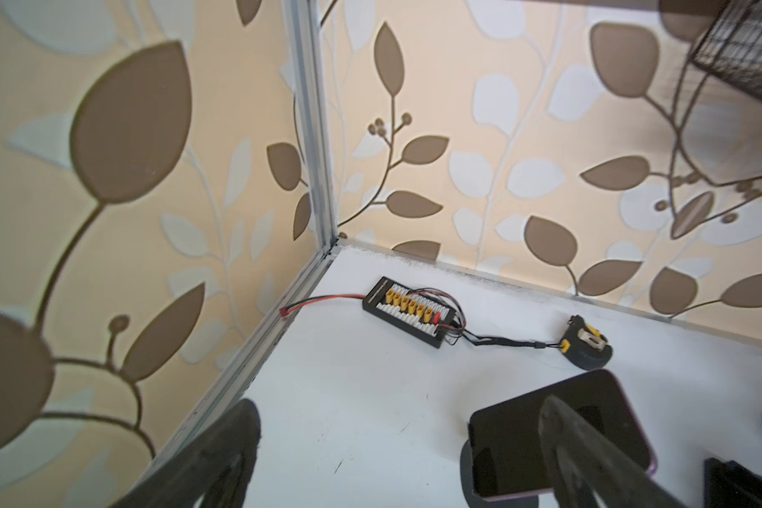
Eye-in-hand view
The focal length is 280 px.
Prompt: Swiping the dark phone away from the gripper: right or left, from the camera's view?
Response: Right.

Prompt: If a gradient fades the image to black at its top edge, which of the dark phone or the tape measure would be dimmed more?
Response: The tape measure.

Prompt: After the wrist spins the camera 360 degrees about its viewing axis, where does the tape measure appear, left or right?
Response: Right.

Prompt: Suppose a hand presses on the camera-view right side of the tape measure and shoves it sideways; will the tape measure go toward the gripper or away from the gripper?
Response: Toward the gripper.

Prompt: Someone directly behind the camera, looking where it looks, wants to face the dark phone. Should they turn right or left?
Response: Right.

